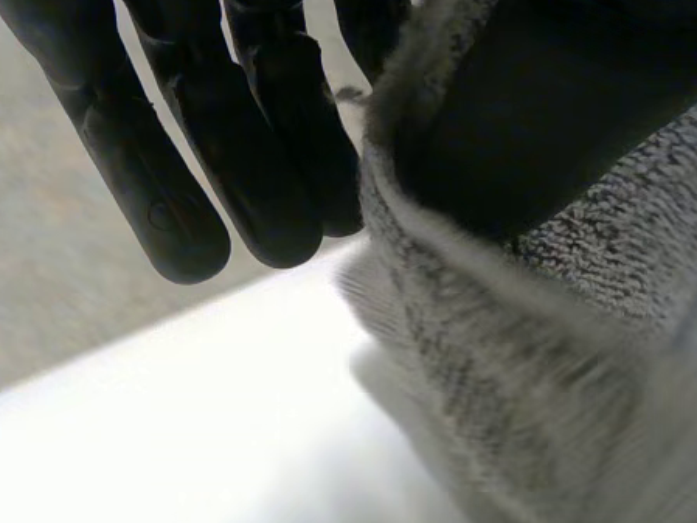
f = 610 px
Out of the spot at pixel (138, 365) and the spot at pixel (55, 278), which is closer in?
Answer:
Checking the spot at pixel (138, 365) against the spot at pixel (55, 278), the one with less depth is the spot at pixel (138, 365).
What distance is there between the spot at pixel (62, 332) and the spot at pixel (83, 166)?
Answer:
Measured point to point, the spot at pixel (62, 332) and the spot at pixel (83, 166) are 0.172 meters apart.
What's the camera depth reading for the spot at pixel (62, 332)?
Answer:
In this image, the depth of the spot at pixel (62, 332) is roughly 0.626 meters.
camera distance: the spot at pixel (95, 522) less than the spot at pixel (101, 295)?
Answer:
yes
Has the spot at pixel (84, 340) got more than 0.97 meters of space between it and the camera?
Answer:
no
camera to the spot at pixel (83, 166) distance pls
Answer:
In this image, the depth of the spot at pixel (83, 166) is roughly 0.605 meters.
